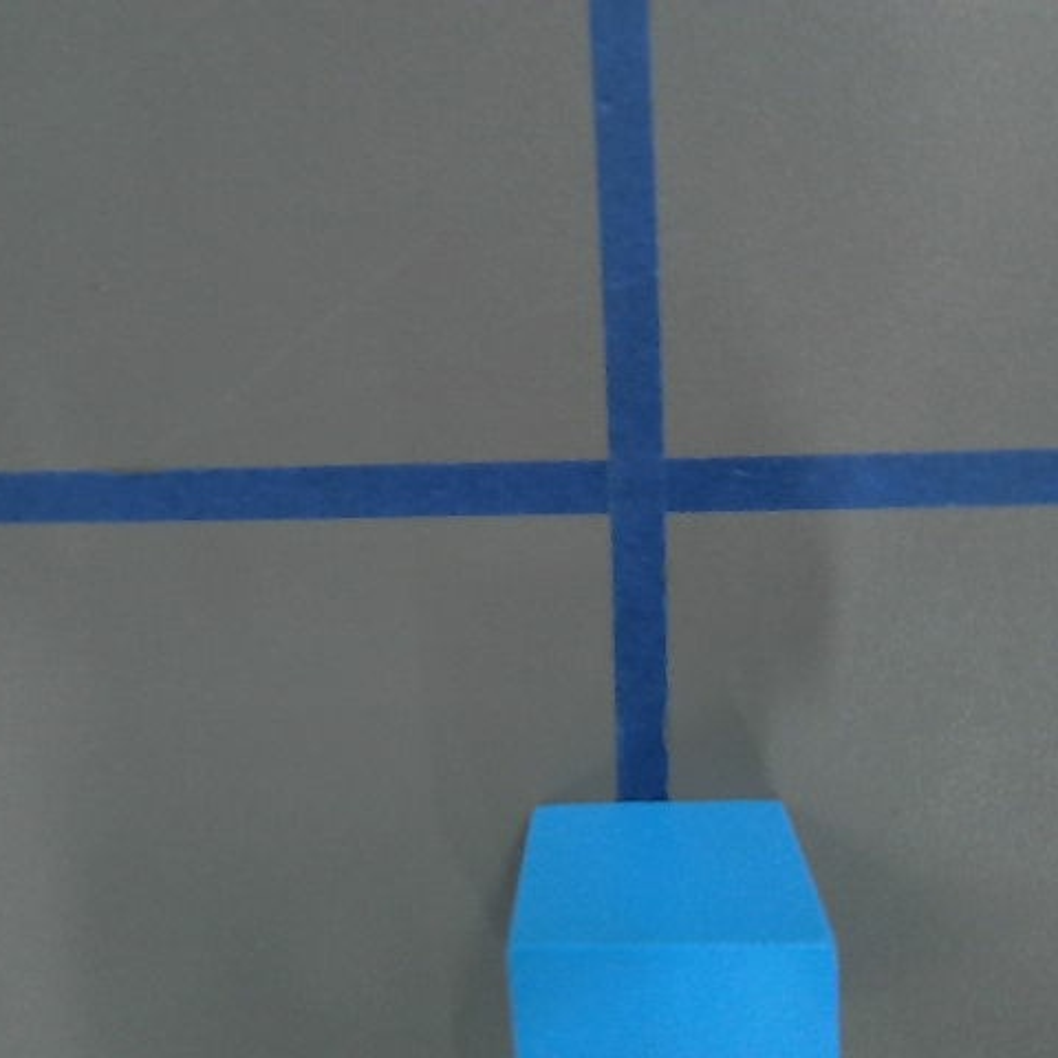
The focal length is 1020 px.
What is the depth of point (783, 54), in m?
0.172
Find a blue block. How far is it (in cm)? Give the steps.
Pixel: (671, 926)
Edges: (512, 930), (829, 930)
Apparent size = 829 − 512 = 317 px
Physical size ≈ 4.7 cm
Distance from the camera = focal length × physical size / apparent size = 1020 × 4.7 / 317 = 15.1 cm
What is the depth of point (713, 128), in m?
0.175
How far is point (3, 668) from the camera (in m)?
0.203
